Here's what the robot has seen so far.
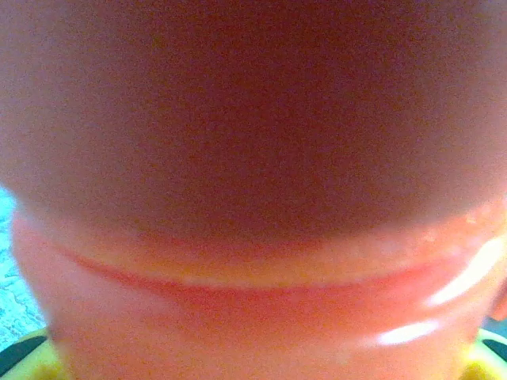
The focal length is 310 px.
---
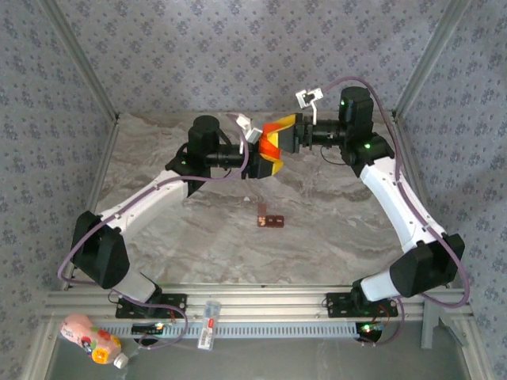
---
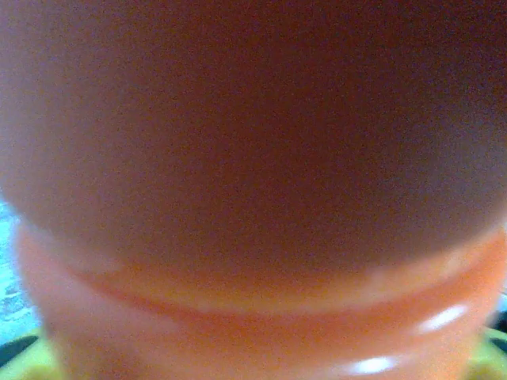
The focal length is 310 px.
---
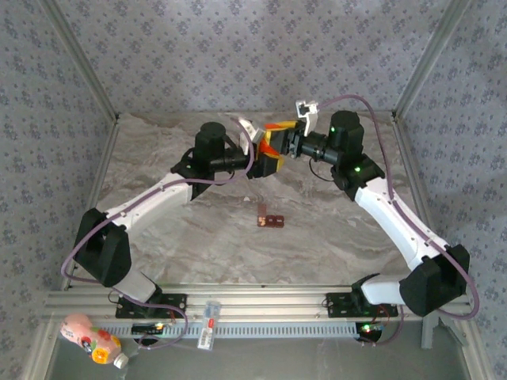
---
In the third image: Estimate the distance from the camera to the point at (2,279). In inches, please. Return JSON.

{"estimate_in": 13.8}

